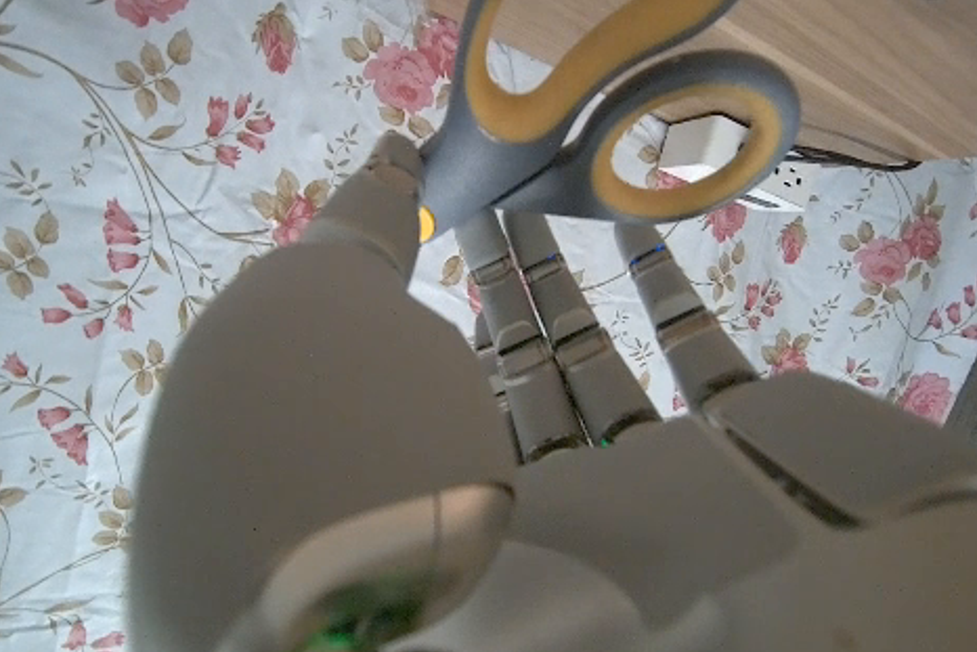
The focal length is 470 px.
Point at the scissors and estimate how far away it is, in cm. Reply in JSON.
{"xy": [500, 162], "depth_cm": 12.8}
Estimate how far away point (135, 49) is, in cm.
38.0
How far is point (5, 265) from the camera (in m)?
0.392
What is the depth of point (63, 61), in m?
0.370
